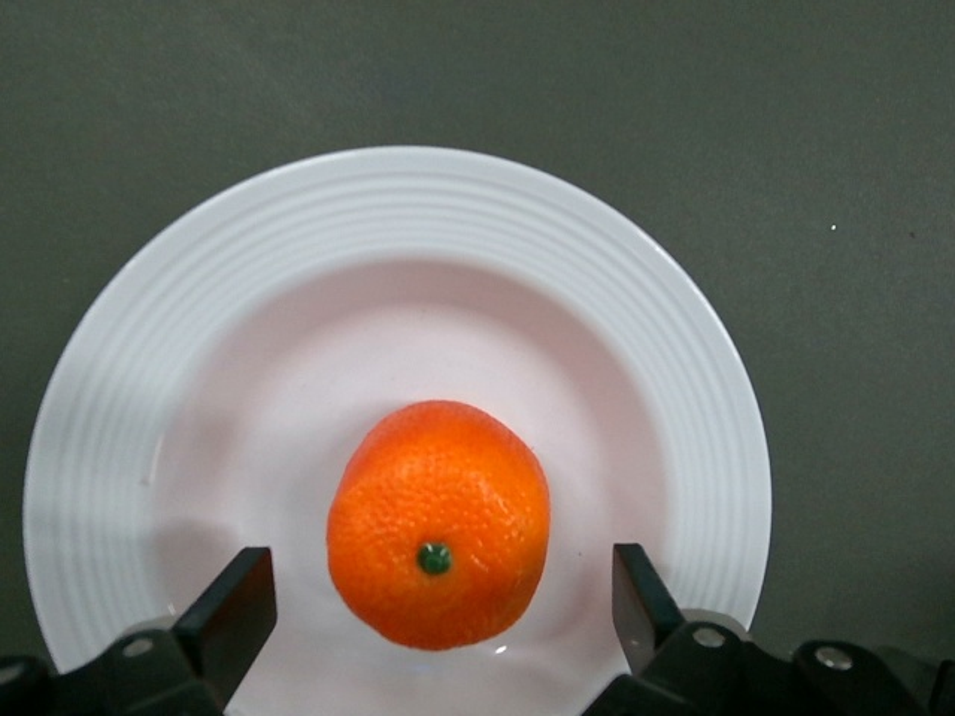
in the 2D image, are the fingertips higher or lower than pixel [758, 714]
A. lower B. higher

B. higher

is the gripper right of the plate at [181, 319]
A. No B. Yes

B. Yes

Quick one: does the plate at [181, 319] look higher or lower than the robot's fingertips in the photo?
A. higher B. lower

A. higher

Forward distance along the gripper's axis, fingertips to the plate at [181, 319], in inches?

0.3 in

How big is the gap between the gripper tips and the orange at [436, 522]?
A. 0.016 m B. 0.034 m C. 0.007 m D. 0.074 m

B. 0.034 m

